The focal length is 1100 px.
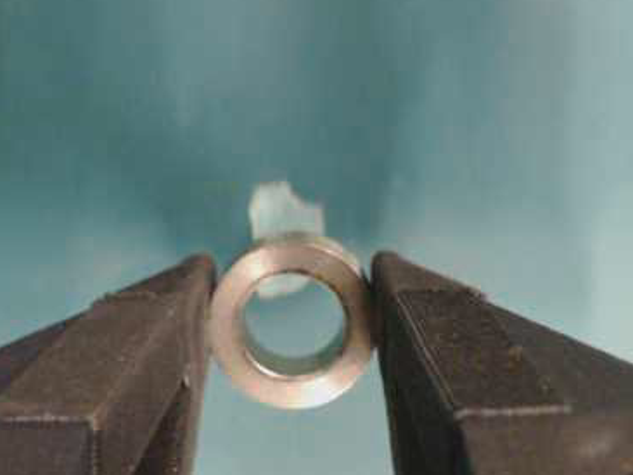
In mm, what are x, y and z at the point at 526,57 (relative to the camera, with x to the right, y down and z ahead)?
(35, -30, 183)

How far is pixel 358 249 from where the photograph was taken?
0.610ft

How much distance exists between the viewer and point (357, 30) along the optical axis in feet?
0.593

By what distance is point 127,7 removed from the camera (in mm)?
179

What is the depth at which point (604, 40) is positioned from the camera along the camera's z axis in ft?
0.600

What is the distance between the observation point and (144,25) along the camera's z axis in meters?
0.179

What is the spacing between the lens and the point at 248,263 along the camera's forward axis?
0.164 meters

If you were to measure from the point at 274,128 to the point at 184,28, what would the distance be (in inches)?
0.86

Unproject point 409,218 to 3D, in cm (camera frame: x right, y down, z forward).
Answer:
(1.6, -0.3, 18.6)

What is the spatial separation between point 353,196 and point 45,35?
5.7cm

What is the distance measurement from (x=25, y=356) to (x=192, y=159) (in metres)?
0.081

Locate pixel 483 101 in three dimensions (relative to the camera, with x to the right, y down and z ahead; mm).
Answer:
(28, -23, 183)

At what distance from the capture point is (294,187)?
18.4 centimetres

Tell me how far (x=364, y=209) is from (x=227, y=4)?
1.60 inches

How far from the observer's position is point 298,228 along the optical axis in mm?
184

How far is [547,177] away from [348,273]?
4.4 centimetres

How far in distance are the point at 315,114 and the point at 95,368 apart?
90 millimetres

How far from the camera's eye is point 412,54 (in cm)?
18.2
